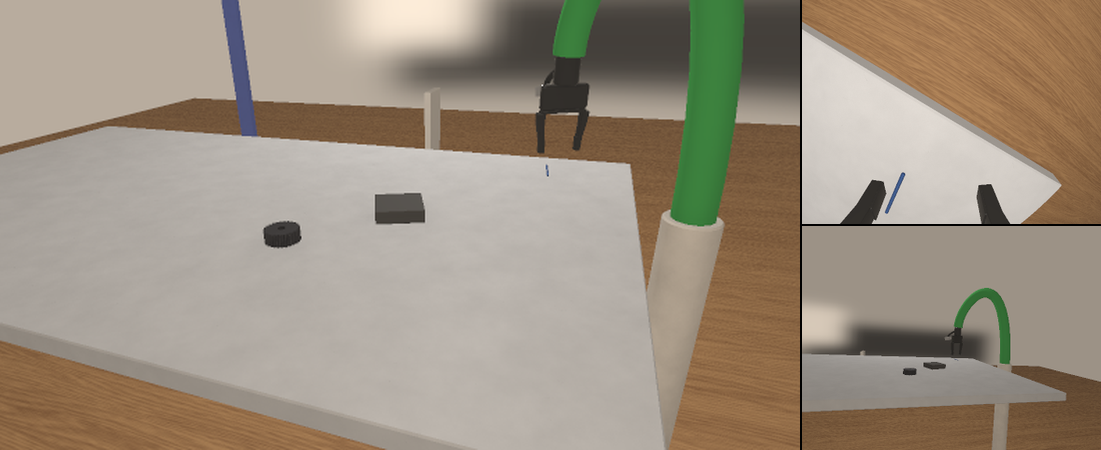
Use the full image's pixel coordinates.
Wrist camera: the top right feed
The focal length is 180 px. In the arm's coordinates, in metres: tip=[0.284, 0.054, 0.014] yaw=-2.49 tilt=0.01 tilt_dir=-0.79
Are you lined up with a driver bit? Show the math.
Driver bit: at (895, 191)
Spot straight below the gripper: (933, 168)
Gap right in the picture ~ -0.041 m
Gap up in the picture ~ -0.032 m
Picture right, in the arm's axes = (cos(yaw), sin(yaw)) = (cos(-2.49), sin(-2.49)) = (-0.795, -0.606)
Picture up, in the arm's axes = (-sin(yaw), cos(yaw)) = (0.606, -0.795)
Move = gap right * picture right + gap up * picture up = -0.041 * (-0.795, -0.606) + (-0.032) * (0.606, -0.795) = (0.013, 0.050) m
New position = tip + move = (0.284, 0.054) + (0.013, 0.050) = (0.297, 0.104) m
Length of the move = sqrt(0.013**2 + 0.050**2) = 0.052 m
Lined up (within 0.02 m)? 0.052 >= 0.02, so no
